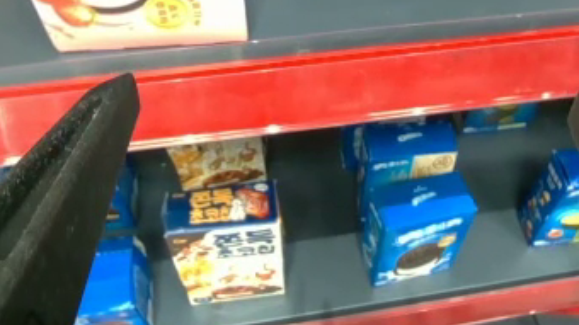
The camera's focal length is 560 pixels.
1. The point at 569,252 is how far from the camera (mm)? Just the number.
669
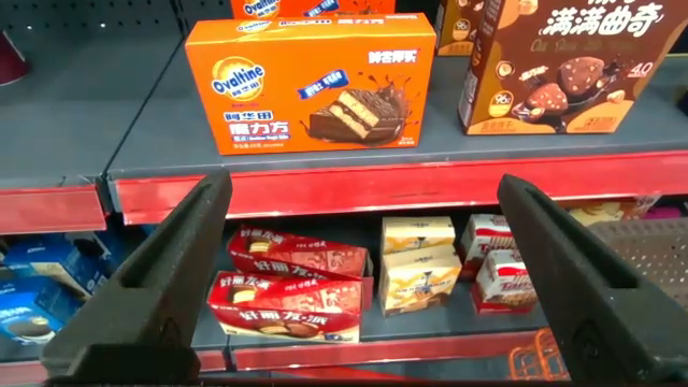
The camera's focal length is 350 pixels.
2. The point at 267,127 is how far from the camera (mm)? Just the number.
280
